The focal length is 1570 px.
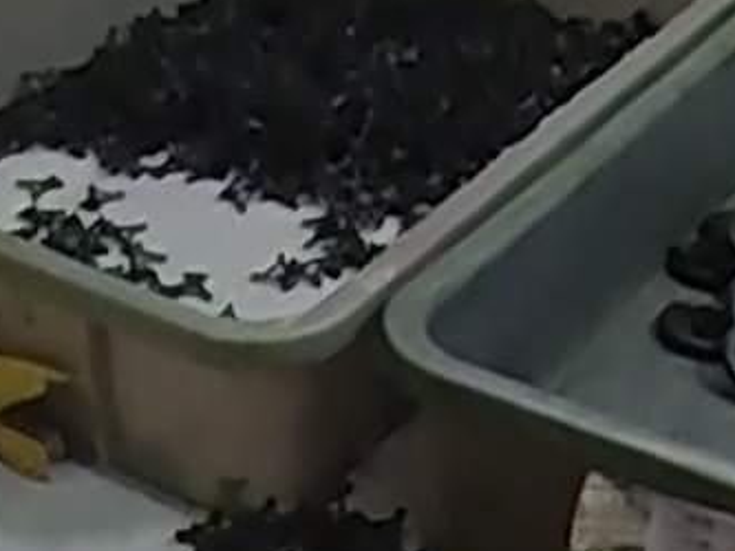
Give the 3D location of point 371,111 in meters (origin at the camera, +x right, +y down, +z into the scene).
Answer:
(0.002, -0.086, 0.832)

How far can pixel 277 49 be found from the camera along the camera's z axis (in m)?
0.914

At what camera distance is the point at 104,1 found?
91.7 cm

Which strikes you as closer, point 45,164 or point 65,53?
point 45,164

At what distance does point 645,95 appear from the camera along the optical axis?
689 mm

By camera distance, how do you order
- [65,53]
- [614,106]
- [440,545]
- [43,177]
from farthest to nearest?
[65,53] → [43,177] → [614,106] → [440,545]

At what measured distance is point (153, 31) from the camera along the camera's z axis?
3.014 ft

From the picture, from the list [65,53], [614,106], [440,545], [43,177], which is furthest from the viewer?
[65,53]

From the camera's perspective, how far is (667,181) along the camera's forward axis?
2.375 feet

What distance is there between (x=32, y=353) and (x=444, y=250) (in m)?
0.165

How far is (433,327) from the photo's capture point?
0.552m

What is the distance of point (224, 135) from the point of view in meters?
0.852

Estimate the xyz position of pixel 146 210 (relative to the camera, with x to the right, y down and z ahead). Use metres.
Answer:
(-0.111, -0.033, 0.785)

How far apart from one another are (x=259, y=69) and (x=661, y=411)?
342 millimetres

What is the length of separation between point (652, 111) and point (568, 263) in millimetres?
79

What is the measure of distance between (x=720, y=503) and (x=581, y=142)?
21.8 centimetres

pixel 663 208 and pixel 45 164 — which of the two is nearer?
pixel 663 208

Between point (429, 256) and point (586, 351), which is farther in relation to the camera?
point (586, 351)

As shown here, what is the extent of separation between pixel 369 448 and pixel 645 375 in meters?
0.132

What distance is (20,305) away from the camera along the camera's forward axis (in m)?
0.590

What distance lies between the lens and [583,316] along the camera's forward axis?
27.37 inches

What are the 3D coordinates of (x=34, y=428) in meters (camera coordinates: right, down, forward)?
(-0.131, 0.060, 0.610)

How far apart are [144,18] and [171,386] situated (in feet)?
1.306
